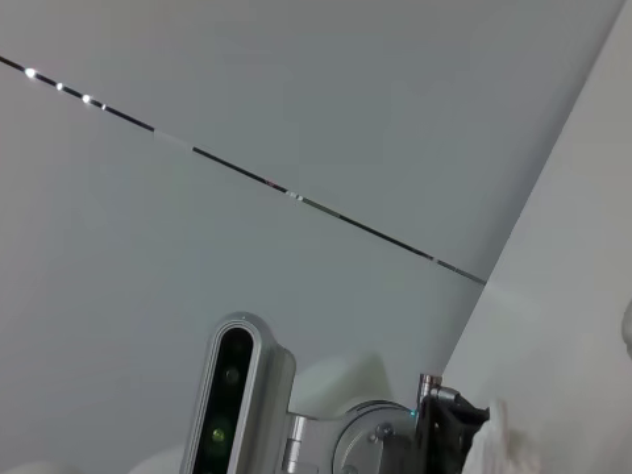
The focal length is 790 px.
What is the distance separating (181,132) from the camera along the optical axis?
836mm

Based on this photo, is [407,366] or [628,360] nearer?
[628,360]

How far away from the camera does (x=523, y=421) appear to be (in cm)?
65.0

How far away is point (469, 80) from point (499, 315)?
250mm

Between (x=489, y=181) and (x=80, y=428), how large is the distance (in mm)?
528

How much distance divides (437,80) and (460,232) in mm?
167

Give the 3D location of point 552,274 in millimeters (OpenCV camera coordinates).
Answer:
(211, 34, 719)

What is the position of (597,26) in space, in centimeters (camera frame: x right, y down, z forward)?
(29.4, -22.0, 84.2)

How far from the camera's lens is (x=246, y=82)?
32.68 inches

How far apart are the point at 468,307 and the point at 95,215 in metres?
0.42

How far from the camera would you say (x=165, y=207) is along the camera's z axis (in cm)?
85.1

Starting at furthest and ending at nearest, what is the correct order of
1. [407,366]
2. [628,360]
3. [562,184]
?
[407,366] → [562,184] → [628,360]

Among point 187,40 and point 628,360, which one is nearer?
point 628,360

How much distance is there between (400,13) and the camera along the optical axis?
82.6 centimetres

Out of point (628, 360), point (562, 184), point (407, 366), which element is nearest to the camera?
point (628, 360)

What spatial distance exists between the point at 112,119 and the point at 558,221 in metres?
0.46

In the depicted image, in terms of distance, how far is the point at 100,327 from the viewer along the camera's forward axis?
34.27 inches

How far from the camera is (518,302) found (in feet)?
2.50

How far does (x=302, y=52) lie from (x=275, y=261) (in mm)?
226

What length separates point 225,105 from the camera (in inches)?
32.83

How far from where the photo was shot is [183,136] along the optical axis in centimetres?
83.7

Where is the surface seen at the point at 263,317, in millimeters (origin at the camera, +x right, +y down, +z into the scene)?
(-58, 90, 882)
